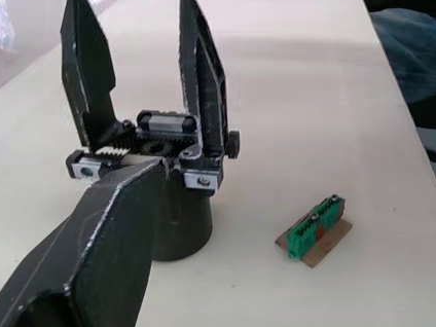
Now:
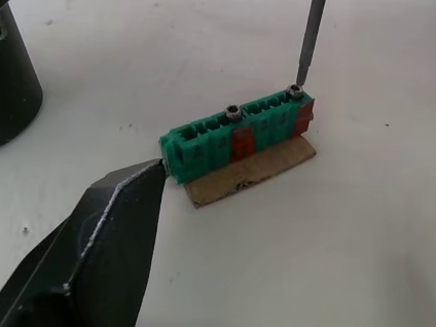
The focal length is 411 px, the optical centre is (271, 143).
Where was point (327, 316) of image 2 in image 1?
[386, 305]
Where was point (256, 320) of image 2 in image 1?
[354, 310]
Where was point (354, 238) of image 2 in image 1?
[391, 269]
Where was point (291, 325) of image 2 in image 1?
[371, 310]
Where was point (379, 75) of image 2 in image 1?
[385, 179]
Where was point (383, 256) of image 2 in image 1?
[406, 275]
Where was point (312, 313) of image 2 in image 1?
[379, 304]
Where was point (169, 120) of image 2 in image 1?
[279, 222]
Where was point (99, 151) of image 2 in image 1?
[250, 243]
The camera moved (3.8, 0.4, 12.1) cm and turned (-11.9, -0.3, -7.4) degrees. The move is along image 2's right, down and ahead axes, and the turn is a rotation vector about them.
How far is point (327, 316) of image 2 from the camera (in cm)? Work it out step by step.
Same point in image 1: (386, 305)
Lens distortion: small
With the camera's turn undone = (386, 305) rotated by (11.9, 0.3, 7.4) degrees = (366, 225)
Shift in y = 225 - 316 = -91 px
Pixels from centre = 225 - 143 = 82 px
Depth = (focal length * move down - pixels from centre * move ahead) / shift = (411 * 0.4 - 82 * 12.1) / (-91) = (164.4 - 992.2) / (-91) = -827.8 / (-91) = 9.1 cm
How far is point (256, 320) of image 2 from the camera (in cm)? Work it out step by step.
Same point in image 1: (354, 310)
Lens distortion: small
With the camera's turn undone = (354, 310) rotated by (11.9, 0.3, 7.4) degrees = (336, 226)
Shift in y = 226 - 320 = -94 px
Pixels from centre = 226 - 143 = 83 px
Depth = (focal length * move down - pixels from centre * move ahead) / shift = (411 * 0.4 - 83 * 12.1) / (-94) = (164.4 - 1004.3) / (-94) = -839.9 / (-94) = 8.9 cm
